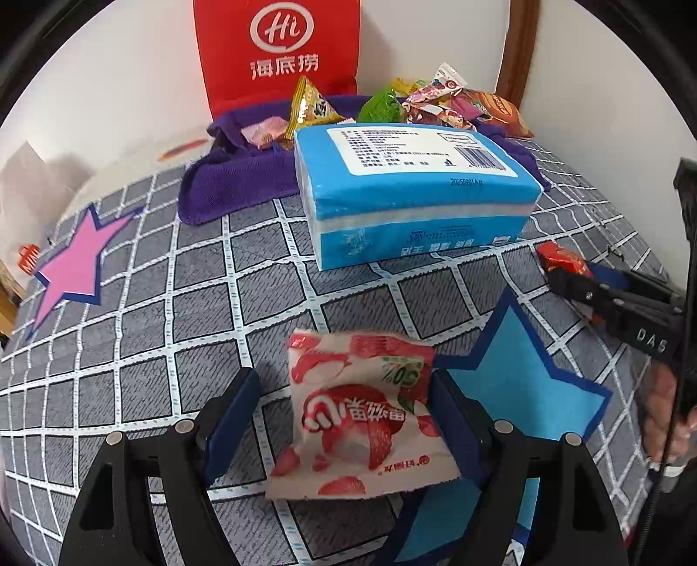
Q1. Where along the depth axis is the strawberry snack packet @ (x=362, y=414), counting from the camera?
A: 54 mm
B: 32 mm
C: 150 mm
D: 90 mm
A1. D

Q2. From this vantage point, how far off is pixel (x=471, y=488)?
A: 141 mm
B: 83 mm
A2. B

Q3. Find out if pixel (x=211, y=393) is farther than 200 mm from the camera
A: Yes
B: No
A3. B

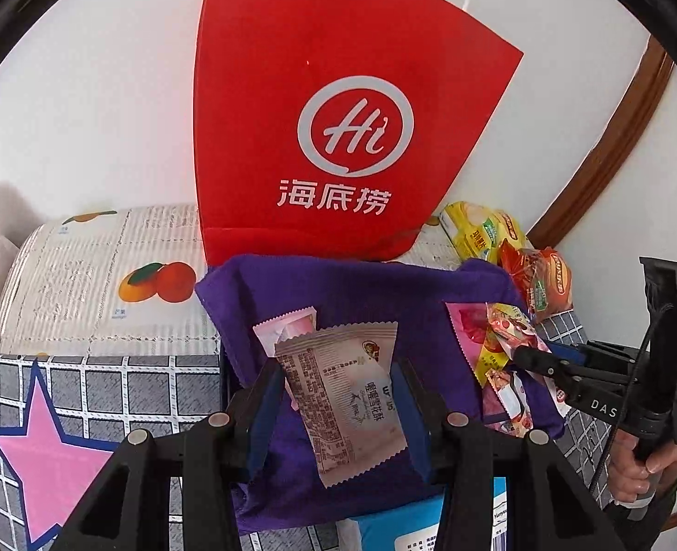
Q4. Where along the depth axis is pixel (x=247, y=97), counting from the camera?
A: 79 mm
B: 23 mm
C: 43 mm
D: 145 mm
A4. D

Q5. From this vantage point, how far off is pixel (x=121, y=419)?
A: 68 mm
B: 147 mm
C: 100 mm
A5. B

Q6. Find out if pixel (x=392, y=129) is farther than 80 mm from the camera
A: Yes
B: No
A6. A

